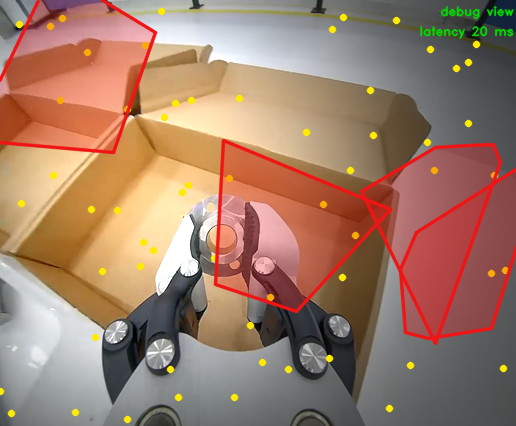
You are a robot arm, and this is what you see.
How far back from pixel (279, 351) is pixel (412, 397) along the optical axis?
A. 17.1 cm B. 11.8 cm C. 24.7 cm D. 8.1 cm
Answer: B. 11.8 cm
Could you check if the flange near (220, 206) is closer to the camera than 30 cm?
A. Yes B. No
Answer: A. Yes
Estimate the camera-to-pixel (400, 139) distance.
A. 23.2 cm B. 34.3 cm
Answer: A. 23.2 cm
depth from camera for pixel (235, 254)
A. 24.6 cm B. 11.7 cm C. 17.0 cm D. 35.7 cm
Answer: B. 11.7 cm
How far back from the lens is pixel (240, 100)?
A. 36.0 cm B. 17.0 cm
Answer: A. 36.0 cm
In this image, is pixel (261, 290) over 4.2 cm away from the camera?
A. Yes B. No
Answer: A. Yes
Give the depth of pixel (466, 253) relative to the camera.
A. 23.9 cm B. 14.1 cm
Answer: A. 23.9 cm
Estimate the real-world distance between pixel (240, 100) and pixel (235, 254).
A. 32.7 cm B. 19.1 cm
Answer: A. 32.7 cm
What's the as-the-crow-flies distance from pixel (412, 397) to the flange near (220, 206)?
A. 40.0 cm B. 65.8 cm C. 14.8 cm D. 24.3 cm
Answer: D. 24.3 cm
